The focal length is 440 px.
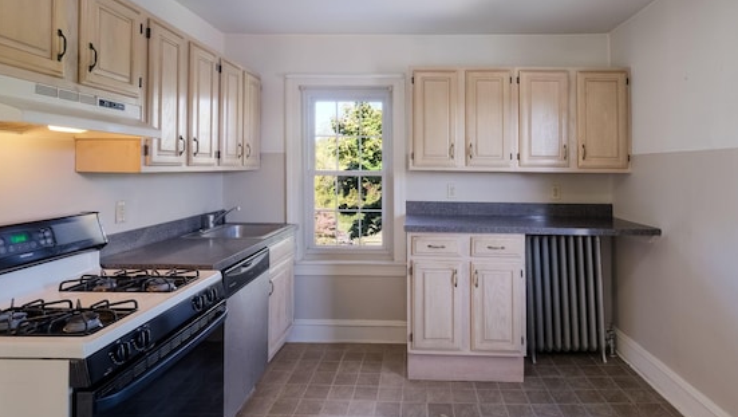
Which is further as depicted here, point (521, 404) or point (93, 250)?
point (521, 404)

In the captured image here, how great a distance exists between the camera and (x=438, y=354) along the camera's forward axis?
294cm

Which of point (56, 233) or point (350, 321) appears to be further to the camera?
point (350, 321)

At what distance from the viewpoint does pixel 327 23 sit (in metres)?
3.28

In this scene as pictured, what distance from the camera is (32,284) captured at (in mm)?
1629

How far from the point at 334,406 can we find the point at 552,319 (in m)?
1.75

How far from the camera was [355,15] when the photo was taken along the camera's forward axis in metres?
3.10

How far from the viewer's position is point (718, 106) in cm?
232

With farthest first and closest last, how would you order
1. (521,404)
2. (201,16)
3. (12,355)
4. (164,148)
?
(201,16) → (521,404) → (164,148) → (12,355)

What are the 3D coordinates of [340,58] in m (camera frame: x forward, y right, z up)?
(3.53, -0.23, 1.21)

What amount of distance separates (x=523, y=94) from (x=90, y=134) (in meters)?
2.72

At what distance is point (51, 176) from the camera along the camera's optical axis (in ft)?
6.11

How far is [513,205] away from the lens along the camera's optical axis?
3544mm

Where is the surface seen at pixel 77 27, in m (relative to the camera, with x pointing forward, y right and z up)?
(1.60, -1.10, 0.68)

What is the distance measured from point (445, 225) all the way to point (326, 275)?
119cm

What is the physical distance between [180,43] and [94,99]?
917mm

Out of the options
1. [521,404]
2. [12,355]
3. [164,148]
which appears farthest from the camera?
[521,404]

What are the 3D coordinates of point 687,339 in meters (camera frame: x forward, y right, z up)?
(2.58, 1.80, -0.74)

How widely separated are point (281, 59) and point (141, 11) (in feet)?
5.26

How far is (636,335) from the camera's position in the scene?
3.14 meters

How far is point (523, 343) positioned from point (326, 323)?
1.52 metres

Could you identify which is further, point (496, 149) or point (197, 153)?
point (496, 149)

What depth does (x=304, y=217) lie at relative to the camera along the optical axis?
366 centimetres
